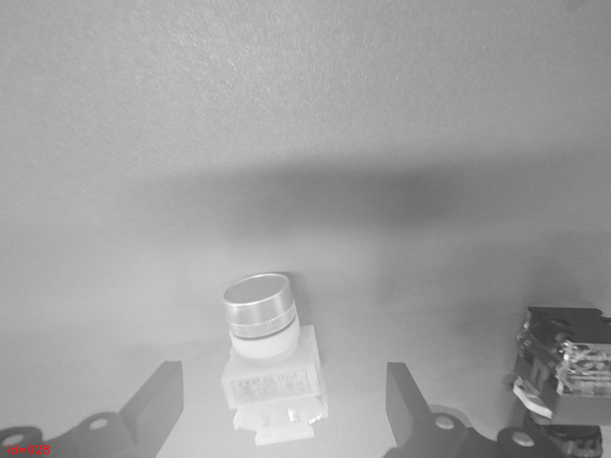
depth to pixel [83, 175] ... 144 millimeters
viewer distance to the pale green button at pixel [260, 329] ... 142 millimeters
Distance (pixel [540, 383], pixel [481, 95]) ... 119 millimeters
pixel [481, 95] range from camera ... 139 millimeters
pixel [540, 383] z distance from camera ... 152 millimeters
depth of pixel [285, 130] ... 141 millimeters
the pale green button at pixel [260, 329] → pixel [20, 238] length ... 106 millimeters
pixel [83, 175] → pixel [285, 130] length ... 81 millimeters
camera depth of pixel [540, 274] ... 161 millimeters
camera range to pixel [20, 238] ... 151 millimeters
